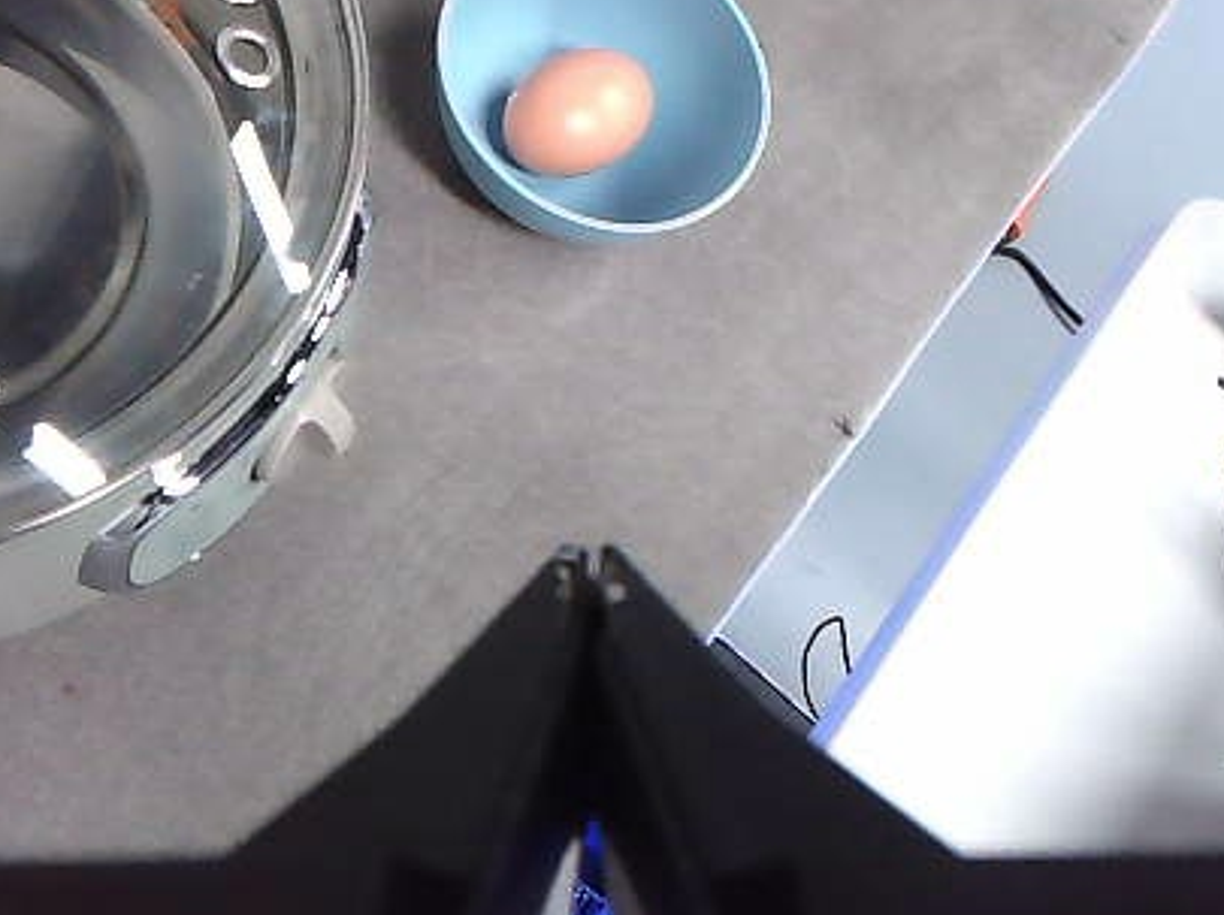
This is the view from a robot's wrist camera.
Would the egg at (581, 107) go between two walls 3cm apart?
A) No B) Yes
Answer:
A
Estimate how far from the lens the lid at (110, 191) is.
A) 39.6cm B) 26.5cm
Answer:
A
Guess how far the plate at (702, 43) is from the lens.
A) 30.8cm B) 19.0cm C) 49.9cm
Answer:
C
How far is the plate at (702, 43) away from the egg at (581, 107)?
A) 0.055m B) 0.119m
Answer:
A
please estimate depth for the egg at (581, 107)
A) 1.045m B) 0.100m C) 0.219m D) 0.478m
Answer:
D
